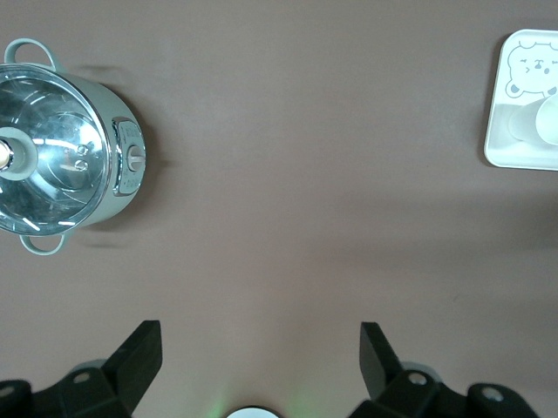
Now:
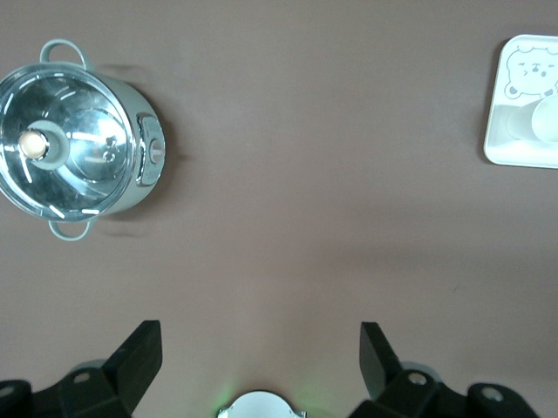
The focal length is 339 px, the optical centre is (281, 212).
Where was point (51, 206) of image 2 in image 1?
[24, 218]
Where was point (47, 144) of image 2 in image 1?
[11, 154]
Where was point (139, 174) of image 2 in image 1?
[117, 183]
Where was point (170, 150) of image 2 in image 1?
[152, 156]
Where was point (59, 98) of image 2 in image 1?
[30, 103]
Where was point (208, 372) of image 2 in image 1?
[198, 388]
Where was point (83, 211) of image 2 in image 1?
[59, 222]
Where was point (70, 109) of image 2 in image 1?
[42, 113]
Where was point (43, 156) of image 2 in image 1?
[7, 166]
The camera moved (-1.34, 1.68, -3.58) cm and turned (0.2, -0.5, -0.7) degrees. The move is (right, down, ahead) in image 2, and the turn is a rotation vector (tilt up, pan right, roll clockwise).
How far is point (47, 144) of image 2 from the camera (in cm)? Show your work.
In image 1: (11, 154)
Lens distortion: small
Without the rotation = (11, 154) rotated by (-0.2, 0.5, 0.7) degrees = (17, 152)
Shift in x = 17 − 47 = -30 px
Pixels from centre = 17 − 281 = -264 px
Depth = (focal length × move right − pixels from centre × move ahead) / shift = (339 × (-1.34) − (-264) × (-3.58)) / (-30) = (-454.26 − 945.12) / (-30) = -1399.38 / (-30) = 46.6 cm
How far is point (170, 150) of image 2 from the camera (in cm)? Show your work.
In image 1: (152, 156)
Lens distortion: small
Without the rotation = (152, 156) rotated by (-0.2, 0.5, 0.7) degrees = (156, 156)
Shift in x = 156 − 170 = -14 px
Pixels from centre = 156 − 281 = -125 px
Depth = (focal length × move right − pixels from centre × move ahead) / shift = (339 × (-1.34) − (-125) × (-3.58)) / (-14) = (-454.26 − 447.5) / (-14) = -901.76 / (-14) = 64.4 cm
